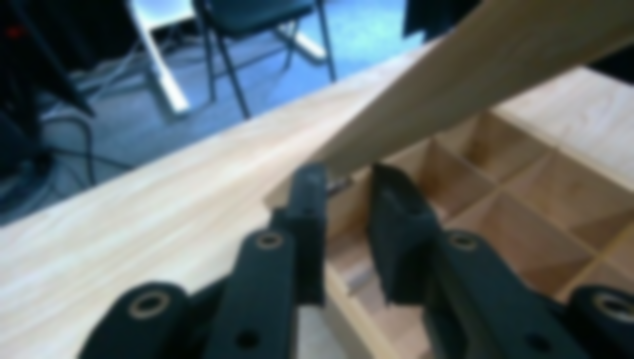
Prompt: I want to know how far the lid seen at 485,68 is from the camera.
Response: About 6.2 cm

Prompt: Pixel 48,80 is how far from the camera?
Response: About 127.4 cm

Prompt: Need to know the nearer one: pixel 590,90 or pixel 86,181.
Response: Pixel 590,90

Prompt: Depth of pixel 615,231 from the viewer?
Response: About 24.7 cm

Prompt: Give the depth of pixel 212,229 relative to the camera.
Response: About 31.5 cm

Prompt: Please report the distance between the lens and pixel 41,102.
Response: About 155.7 cm

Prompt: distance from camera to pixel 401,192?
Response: About 8.5 cm

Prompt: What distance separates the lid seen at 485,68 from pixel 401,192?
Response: About 3.5 cm

